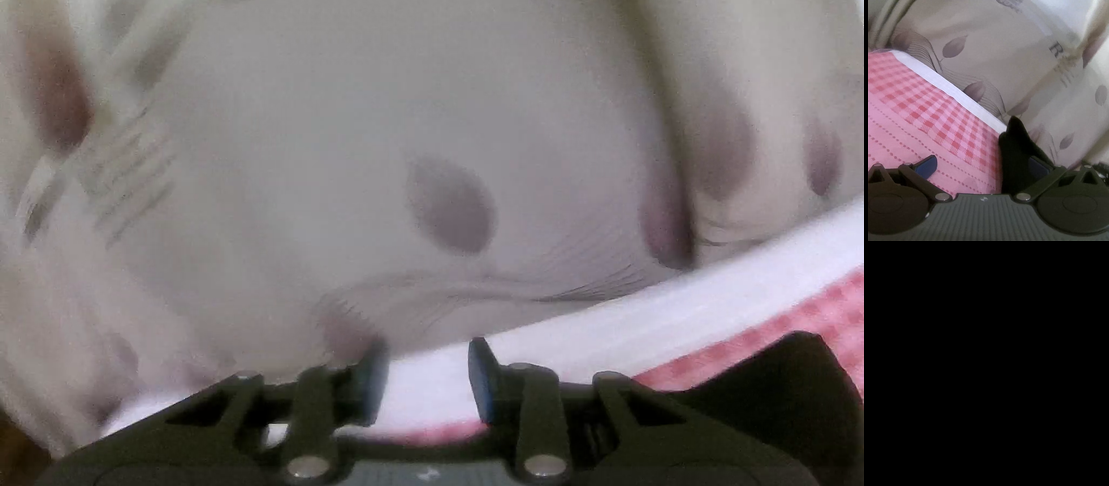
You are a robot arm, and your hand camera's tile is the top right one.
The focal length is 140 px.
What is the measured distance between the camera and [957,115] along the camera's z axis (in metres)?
0.270

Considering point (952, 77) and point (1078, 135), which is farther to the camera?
point (1078, 135)

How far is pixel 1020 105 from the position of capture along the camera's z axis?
0.392 metres

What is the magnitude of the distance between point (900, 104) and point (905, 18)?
28.7 cm

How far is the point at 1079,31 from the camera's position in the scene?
0.292 metres

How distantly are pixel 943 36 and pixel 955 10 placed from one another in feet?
0.277

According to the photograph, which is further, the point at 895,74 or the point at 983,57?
the point at 983,57

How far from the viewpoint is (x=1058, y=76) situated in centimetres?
32.8

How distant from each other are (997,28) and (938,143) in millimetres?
331

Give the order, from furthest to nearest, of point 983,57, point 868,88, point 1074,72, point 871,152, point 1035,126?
point 1035,126, point 983,57, point 1074,72, point 868,88, point 871,152

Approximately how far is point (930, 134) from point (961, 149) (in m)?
0.051

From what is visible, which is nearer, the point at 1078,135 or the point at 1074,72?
the point at 1074,72

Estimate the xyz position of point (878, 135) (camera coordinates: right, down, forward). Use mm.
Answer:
(-118, 15, 111)

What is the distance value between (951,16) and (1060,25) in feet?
1.047

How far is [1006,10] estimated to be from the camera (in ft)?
0.941

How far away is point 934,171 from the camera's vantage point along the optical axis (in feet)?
0.415

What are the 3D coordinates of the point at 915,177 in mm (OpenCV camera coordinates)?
(-46, 36, 72)

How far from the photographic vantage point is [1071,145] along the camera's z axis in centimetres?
47.2

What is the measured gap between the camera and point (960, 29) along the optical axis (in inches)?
12.44

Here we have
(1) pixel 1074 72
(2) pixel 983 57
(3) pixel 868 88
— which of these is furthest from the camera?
(2) pixel 983 57

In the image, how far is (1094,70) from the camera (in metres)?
0.342

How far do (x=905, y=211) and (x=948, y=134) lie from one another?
169mm

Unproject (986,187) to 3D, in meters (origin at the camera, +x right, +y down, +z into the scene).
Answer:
(-0.002, 0.092, 0.172)
